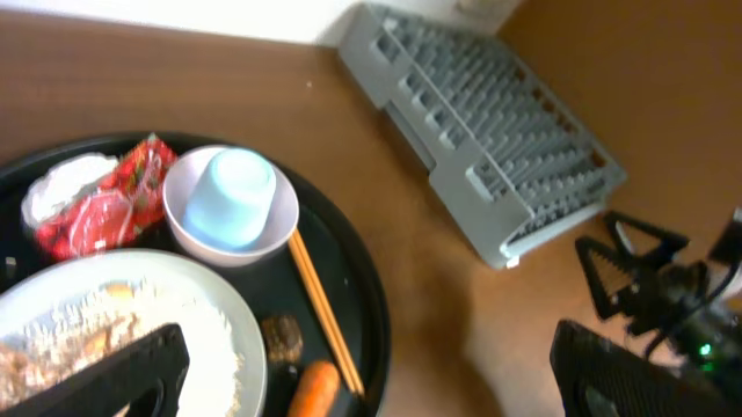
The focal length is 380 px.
**Question:** Pick the item nearer the photo's left edge: the light-blue cup or the red wrapper?
[a] the light-blue cup
[b] the red wrapper
**Answer:** [b]

**Question:** To measure how far the light-blue cup is from the gripper, holding the tape's zero end at the gripper, which way would the tape run as seen from the camera, right or left?
[a] left
[b] right
**Answer:** [a]

**Question:** After turning this image 90 degrees to the right, is the bowl near (x=183, y=174) in the bottom or top half?
[a] top
[b] bottom
**Answer:** [a]

